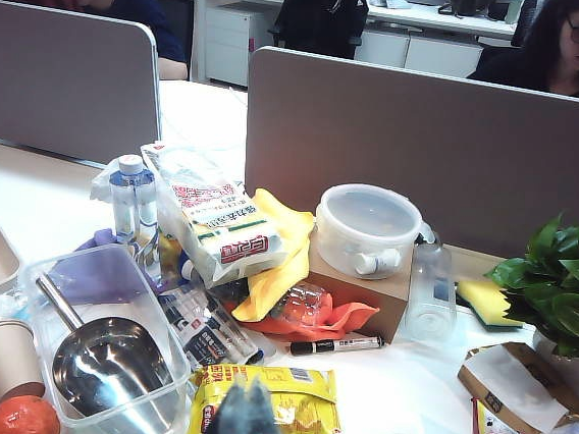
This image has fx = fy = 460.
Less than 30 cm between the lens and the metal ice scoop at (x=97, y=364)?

No.

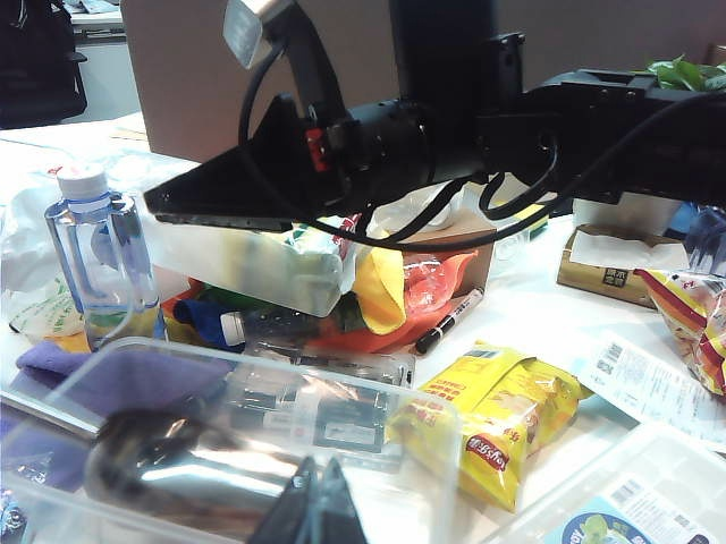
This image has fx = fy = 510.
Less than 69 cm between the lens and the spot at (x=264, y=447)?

Yes.

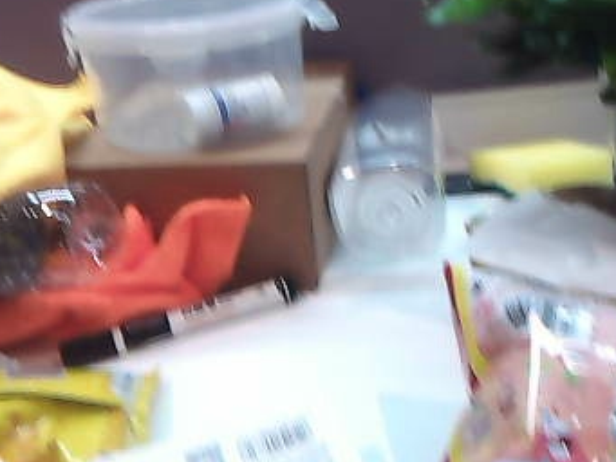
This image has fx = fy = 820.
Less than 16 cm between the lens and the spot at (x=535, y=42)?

No.

